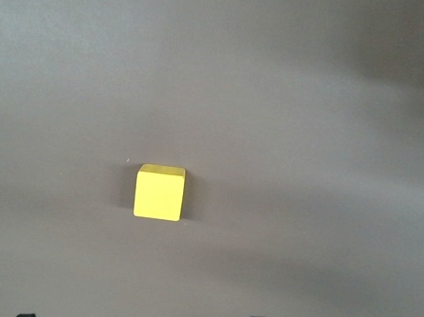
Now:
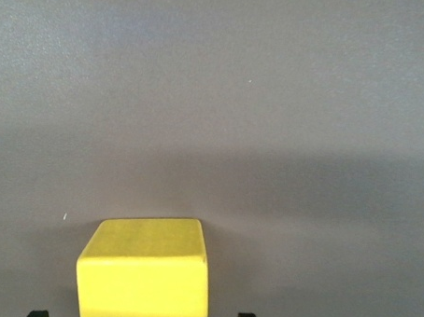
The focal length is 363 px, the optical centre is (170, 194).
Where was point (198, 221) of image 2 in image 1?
[184, 169]
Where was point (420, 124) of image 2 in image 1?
[281, 138]
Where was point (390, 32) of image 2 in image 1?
[271, 99]
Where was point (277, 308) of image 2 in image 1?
[216, 213]
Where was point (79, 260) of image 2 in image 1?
[138, 172]
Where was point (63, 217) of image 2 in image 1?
[127, 160]
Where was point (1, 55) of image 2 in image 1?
[112, 89]
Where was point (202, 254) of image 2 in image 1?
[184, 176]
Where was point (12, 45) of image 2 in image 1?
[117, 86]
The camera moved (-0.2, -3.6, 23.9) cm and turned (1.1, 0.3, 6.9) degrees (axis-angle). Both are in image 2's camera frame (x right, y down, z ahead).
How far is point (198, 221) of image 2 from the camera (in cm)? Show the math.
In image 1: (184, 169)
Lens distortion: small
With the camera's turn undone = (184, 169) rotated by (-1.1, -0.3, -6.9) degrees = (179, 175)
Parallax in y = 175 - 221 = -46 px
Pixels from centre = 175 - 194 = -19 px
Depth = (focal length × move down - pixels from centre × move ahead) / parallax = (363 × (-3.6) - (-19) × 23.9) / (-46) = (-1306.8 - (-454.1)) / (-46) = -852.7 / (-46) = 18.5 cm
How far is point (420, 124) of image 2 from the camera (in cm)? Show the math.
In image 1: (281, 138)
Lens distortion: small
With the camera's turn undone = (281, 138) rotated by (-1.1, -0.3, -6.9) degrees = (272, 132)
Parallax in x = 272 - 420 = -148 px
Pixels from centre = 272 - 170 = 102 px
Depth = (focal length × move right - pixels from centre × move ahead) / parallax = (363 × (-0.2) - 102 × 23.9) / (-148) = (-72.6 - 2437.8) / (-148) = -2510.4 / (-148) = 17.0 cm
